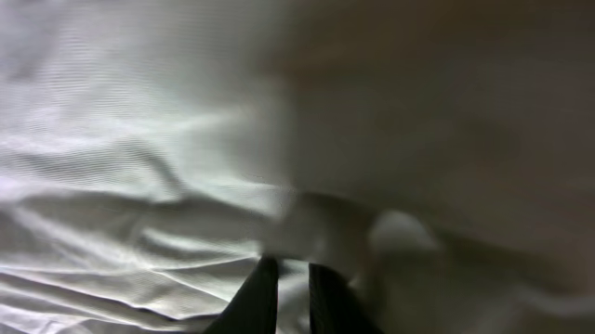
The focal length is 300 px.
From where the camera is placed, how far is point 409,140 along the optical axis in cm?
7.2

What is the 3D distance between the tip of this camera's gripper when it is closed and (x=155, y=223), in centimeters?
5.0

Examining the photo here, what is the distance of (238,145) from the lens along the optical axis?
0.082 meters

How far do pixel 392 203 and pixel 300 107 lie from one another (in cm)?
3.6

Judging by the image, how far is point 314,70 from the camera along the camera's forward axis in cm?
6.8

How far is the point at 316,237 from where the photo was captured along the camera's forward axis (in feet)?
0.304

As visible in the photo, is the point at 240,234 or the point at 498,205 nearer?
the point at 498,205

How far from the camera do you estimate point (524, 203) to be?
7.4 centimetres

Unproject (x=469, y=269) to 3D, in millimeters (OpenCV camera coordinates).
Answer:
(50, 30, 86)

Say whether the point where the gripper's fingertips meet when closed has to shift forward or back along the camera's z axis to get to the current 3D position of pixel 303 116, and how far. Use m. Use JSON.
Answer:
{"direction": "back", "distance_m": 0.021}

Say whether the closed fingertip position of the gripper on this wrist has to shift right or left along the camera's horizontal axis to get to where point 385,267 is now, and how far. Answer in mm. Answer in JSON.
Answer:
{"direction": "right", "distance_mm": 28}

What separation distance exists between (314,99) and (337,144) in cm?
1.3

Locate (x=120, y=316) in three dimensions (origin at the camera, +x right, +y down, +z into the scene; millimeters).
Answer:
(-78, 68, 134)

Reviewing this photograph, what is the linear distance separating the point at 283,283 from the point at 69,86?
89 millimetres

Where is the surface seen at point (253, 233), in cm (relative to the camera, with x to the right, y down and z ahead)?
(-1.3, 2.2, 9.6)

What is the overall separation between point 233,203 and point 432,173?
0.057 meters

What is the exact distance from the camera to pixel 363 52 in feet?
0.210

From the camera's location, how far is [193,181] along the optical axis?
0.091 metres

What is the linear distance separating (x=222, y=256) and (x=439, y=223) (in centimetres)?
6.9

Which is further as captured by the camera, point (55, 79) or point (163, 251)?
point (163, 251)

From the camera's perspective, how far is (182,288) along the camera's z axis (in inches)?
4.63

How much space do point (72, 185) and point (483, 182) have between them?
0.128m

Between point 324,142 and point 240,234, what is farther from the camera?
point 240,234

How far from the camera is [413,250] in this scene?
0.087m

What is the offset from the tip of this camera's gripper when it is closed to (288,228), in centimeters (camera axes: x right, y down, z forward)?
(-0.2, -1.5, -0.2)
